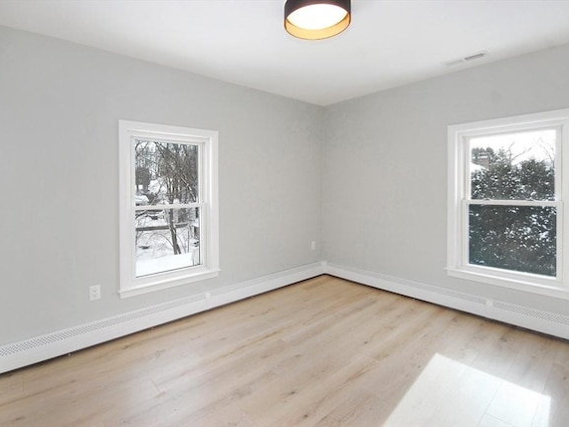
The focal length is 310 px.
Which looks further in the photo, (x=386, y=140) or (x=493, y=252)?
(x=386, y=140)

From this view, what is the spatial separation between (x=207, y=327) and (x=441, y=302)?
8.51ft

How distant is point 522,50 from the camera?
2.78 meters

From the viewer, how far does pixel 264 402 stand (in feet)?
6.43

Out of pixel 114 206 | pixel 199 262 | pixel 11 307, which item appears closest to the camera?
pixel 11 307

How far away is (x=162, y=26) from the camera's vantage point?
234 centimetres

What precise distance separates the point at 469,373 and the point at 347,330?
1016mm

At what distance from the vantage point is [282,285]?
13.9 ft

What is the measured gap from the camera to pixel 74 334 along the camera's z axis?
101 inches

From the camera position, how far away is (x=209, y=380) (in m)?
2.18

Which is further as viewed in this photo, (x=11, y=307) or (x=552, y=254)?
(x=552, y=254)

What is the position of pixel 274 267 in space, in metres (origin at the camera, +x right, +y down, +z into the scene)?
(-0.14, 0.73, 4.16)

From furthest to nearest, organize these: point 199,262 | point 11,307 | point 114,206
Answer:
point 199,262, point 114,206, point 11,307

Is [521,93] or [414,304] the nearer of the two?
[521,93]

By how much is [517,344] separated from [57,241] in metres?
3.97

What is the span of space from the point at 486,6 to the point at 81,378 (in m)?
3.89

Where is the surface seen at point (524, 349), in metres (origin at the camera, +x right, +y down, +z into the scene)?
(2.00, 1.13, 2.56)

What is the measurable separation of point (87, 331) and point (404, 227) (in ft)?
11.5

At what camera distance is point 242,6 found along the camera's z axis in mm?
2113

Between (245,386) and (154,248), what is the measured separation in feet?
5.60

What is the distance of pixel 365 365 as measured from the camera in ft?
7.73

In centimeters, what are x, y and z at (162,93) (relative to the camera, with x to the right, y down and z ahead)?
(-121, -119, 303)

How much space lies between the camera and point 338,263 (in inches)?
182
